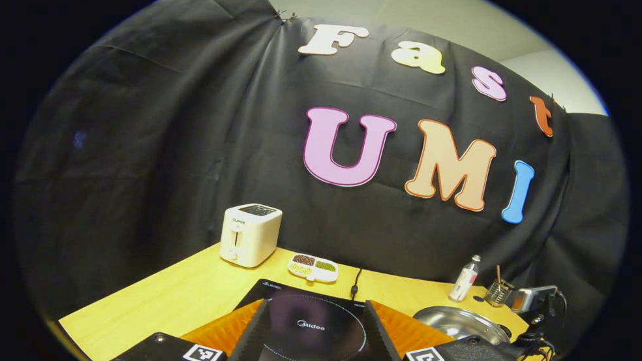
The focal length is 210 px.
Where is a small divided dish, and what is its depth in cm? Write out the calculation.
Location: (311, 267)
Endpoints: (288, 262), (337, 275)
Size in pixels = sqrt((337 - 288)^2 + (275 - 262)^2) = 51 px
Real size: about 15.9 cm
Distance from the camera = focal length * real size / size in pixels = 210 * 15.9 / 51 = 65.5 cm
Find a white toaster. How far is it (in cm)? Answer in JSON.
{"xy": [250, 220], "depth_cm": 51.0}
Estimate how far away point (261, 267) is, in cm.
57.0
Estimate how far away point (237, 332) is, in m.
0.093
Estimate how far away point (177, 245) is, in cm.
62.9
